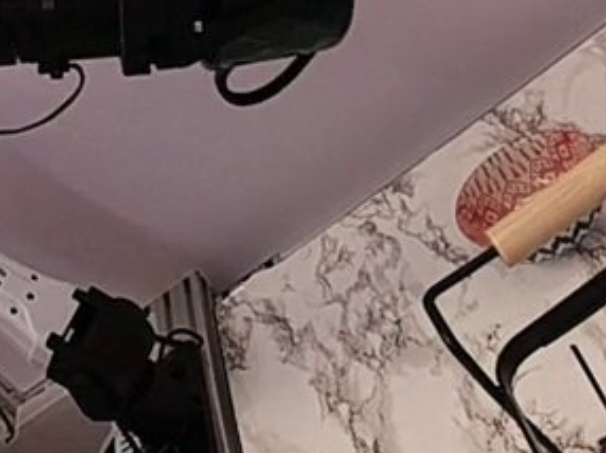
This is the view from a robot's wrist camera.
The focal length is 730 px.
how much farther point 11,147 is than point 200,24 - 0.325 m
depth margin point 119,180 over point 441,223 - 0.108 m
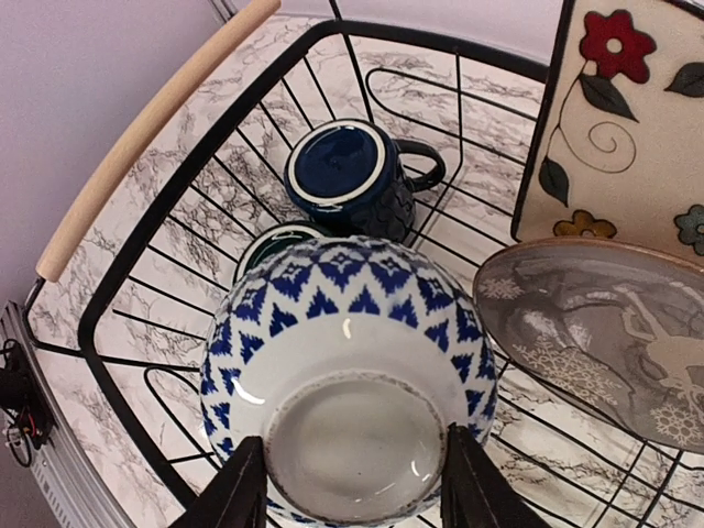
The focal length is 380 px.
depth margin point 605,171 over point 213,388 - 0.081 m
